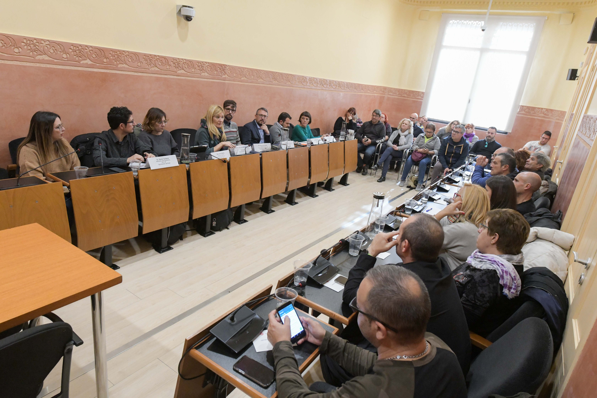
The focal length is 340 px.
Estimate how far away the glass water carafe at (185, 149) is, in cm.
319.9
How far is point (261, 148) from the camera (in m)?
4.035
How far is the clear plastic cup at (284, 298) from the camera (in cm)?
146.6
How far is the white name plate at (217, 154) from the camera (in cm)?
345.9
